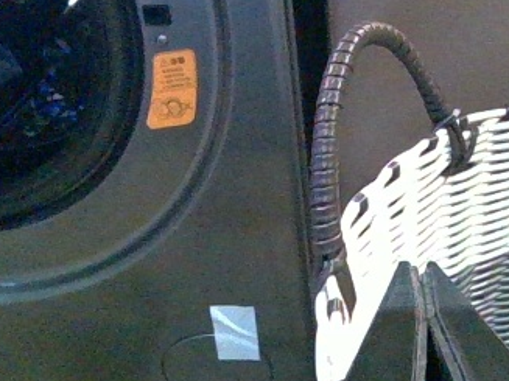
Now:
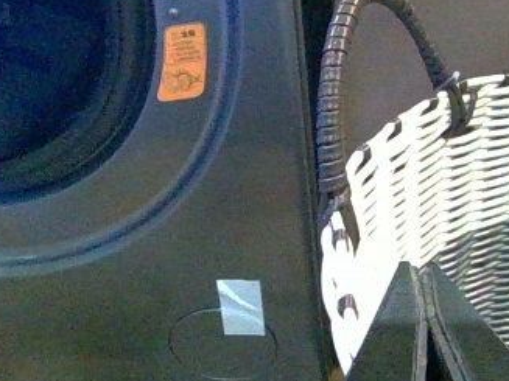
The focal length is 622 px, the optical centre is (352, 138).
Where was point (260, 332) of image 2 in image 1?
[255, 356]
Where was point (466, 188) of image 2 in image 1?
[466, 224]
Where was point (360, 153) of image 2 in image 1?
[356, 204]
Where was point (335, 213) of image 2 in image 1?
[330, 278]
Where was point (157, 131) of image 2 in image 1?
[147, 157]
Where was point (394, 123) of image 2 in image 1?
[392, 168]
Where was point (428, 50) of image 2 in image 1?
[427, 88]
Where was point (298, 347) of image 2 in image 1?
[293, 371]
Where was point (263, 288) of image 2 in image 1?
[258, 314]
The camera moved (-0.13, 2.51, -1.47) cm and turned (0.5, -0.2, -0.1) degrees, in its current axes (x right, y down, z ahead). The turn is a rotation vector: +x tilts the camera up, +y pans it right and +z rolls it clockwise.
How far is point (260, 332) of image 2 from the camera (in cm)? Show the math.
In image 1: (255, 356)
Lens distortion: small
Corrected for the turn = (255, 356) rotated by (-0.5, 0.2, 0.1) degrees = (257, 362)
Disparity in y = 362 - 332 = 30 px
Pixels from centre = 362 - 138 = 224 px
Depth = (focal length × move down - pixels from centre × move ahead) / disparity = (622 × 2.51 - 224 × (-1.47)) / 30 = (1561.22 - (-329.28)) / 30 = 1890.5 / 30 = 63.0 cm
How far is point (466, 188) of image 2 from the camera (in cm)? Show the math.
In image 1: (466, 224)
Lens distortion: small
Corrected for the turn = (466, 224) rotated by (-0.5, 0.2, 0.1) degrees = (468, 230)
Disparity in y = 230 - 188 = 42 px
Pixels from centre = 230 - 138 = 92 px
Depth = (focal length × move down - pixels from centre × move ahead) / disparity = (622 × 2.51 - 92 × (-1.47)) / 42 = (1561.22 - (-135.24)) / 42 = 1696.46 / 42 = 40.4 cm
